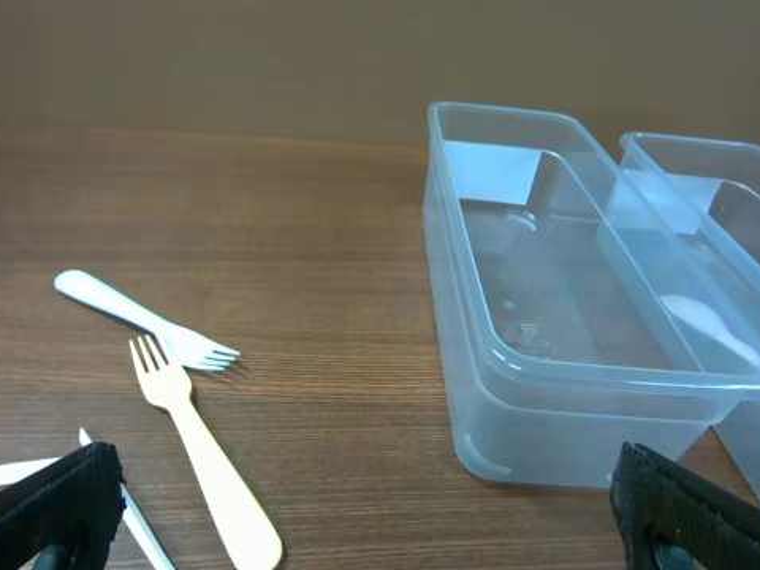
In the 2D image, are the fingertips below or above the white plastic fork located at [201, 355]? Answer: Below
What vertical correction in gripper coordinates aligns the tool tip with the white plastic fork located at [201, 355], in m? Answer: Down 0.107m
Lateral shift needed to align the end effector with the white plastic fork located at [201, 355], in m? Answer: Left 0.104m
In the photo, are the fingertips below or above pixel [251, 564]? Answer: Above
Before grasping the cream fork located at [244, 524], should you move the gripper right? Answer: Nope
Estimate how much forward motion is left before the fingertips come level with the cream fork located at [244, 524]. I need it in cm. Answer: Approximately 9.5cm
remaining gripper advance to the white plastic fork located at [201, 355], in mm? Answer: Approximately 197mm
